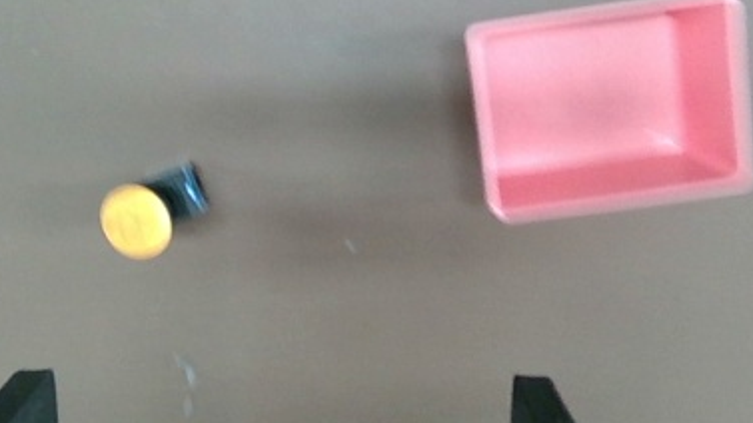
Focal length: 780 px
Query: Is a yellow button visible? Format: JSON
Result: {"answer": true}
